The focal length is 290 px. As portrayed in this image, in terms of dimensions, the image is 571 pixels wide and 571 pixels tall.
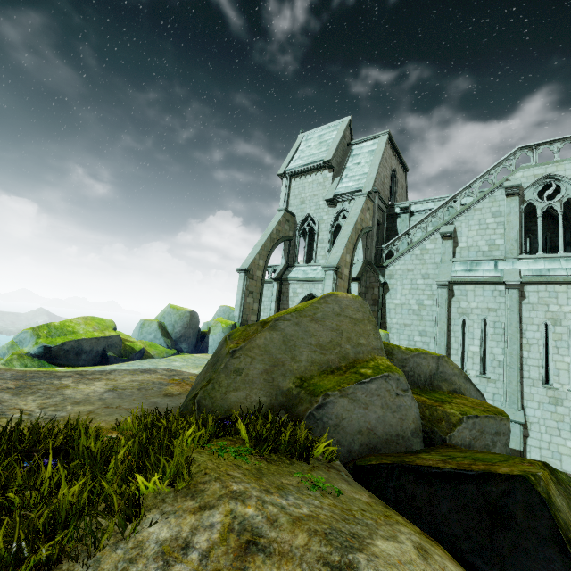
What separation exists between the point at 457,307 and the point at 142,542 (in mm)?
17747

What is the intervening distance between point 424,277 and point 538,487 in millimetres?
16814

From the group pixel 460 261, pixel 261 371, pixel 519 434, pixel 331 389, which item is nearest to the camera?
pixel 331 389

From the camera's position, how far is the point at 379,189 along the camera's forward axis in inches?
877

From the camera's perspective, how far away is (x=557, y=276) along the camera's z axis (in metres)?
13.7

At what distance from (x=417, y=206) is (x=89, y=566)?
24.1m

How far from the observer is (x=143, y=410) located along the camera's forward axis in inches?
203

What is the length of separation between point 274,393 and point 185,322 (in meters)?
11.8

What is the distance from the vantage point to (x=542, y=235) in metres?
20.0

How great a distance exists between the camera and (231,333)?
777cm

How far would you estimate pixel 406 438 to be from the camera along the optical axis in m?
5.87

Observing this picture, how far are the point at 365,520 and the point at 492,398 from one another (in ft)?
52.0

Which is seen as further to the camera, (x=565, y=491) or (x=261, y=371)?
(x=261, y=371)

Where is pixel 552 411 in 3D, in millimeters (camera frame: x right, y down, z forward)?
(12313, 5818, 13156)

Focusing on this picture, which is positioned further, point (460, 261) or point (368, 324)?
point (460, 261)

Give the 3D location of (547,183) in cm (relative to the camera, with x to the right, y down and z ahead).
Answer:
(1427, -557, 1556)

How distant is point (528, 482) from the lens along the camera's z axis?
3.03m

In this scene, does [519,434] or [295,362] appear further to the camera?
[519,434]

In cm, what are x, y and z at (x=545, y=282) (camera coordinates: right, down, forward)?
(1275, -15, 1400)

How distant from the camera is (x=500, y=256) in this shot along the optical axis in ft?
52.0

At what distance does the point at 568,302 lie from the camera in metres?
13.5

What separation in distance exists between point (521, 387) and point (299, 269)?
596 inches

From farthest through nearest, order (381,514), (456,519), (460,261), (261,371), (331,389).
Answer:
1. (460,261)
2. (261,371)
3. (331,389)
4. (456,519)
5. (381,514)
